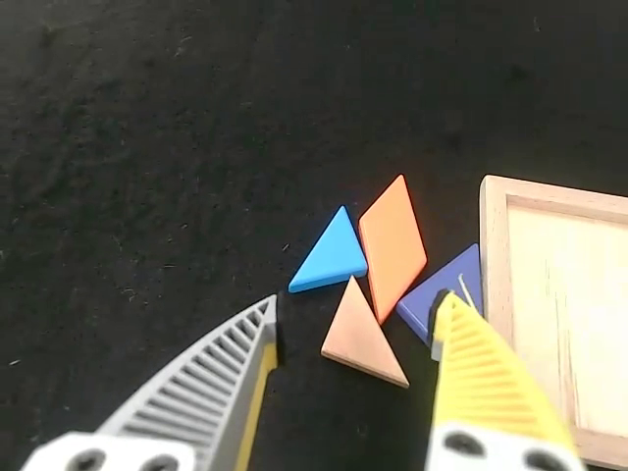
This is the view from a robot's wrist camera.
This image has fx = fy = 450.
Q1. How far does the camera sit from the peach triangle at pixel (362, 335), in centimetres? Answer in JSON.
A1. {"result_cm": 17.3}

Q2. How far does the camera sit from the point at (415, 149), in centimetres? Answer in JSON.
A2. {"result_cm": 23.1}

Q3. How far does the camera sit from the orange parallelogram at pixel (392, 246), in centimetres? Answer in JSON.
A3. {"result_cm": 19.1}

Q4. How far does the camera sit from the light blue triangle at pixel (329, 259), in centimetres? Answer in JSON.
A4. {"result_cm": 18.7}

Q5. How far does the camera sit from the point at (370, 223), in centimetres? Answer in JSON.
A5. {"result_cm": 19.7}

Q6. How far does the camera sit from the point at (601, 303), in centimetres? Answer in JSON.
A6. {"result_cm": 18.8}

